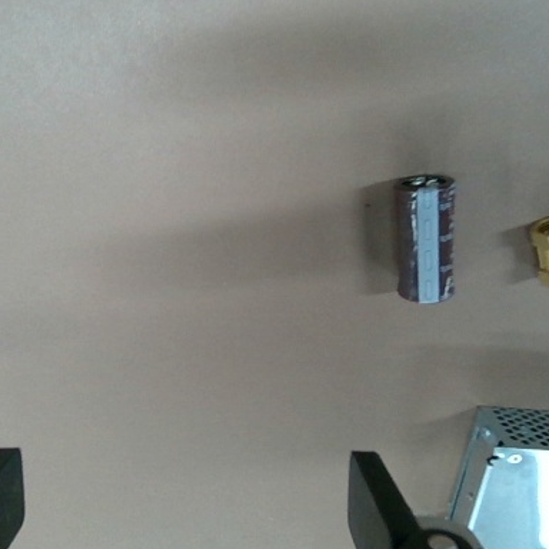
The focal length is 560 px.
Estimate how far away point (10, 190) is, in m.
0.302
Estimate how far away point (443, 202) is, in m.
0.267
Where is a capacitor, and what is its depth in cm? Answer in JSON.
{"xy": [423, 198], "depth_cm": 26.6}
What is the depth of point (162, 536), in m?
0.392
